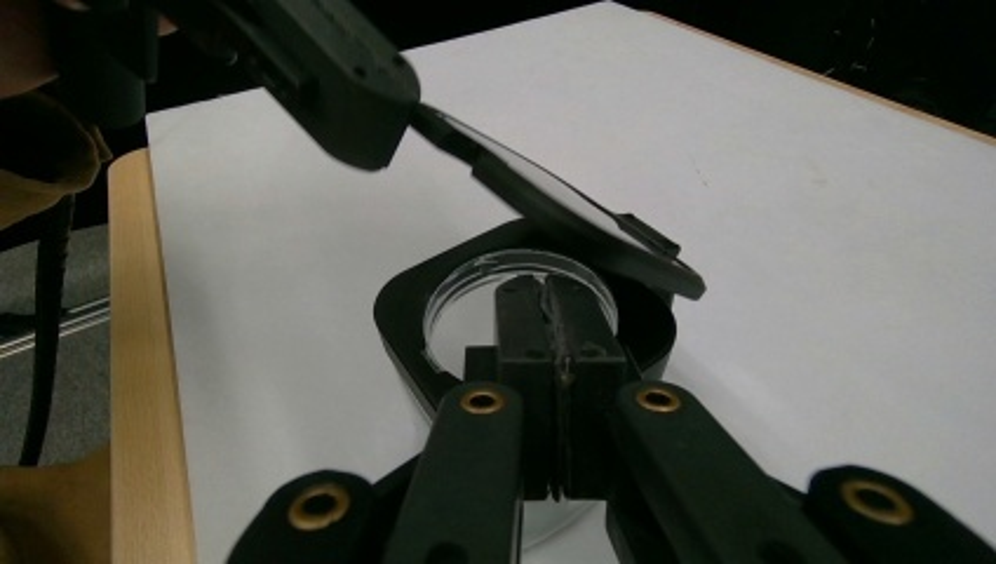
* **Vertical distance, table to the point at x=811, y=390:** 0 inches.
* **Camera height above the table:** 8 inches.
